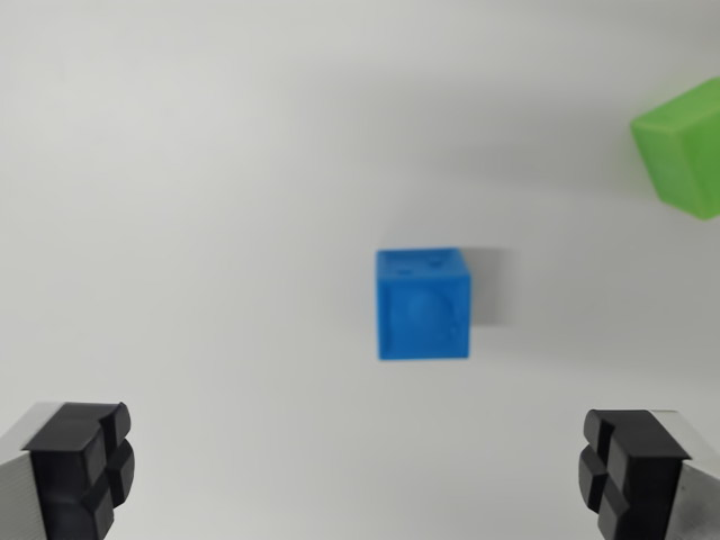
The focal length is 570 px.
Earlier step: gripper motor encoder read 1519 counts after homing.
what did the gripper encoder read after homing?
It read 1519 counts after homing.
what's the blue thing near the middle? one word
Cube
Looking at this photo, what's the depth of the plain white table seen at (x=201, y=169) in centimetres?
36
From the camera's point of view, is the surface at (x=633, y=87) more than 79 centimeters away? Write 1 for yes and 0 for no.
0
Tell me: the surface at (x=168, y=285) or the blue cube seen at (x=422, y=303), which is nearer the camera?
blue cube seen at (x=422, y=303)
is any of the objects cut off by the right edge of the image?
Yes, one is.
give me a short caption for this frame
Gripper above two colored blocks
The surface at (x=199, y=305) vs the surface at (x=345, y=21): is the first one nearer the camera? Write 1 for yes and 0 for no.
0
